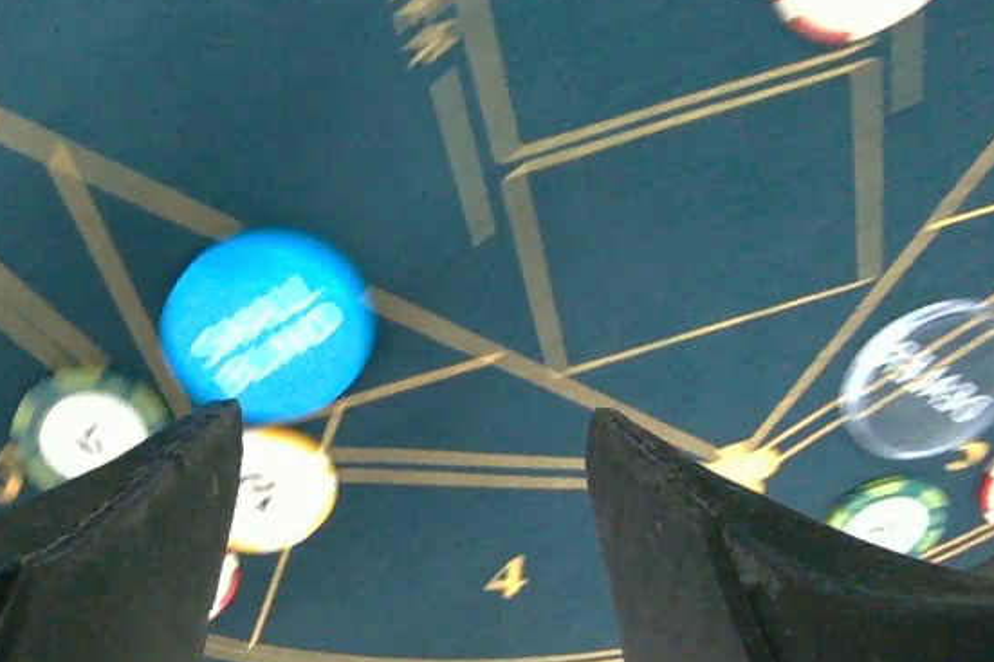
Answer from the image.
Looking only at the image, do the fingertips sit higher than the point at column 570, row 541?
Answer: yes
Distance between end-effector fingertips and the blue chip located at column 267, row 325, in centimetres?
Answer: 5.8
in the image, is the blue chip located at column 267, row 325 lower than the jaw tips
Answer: no
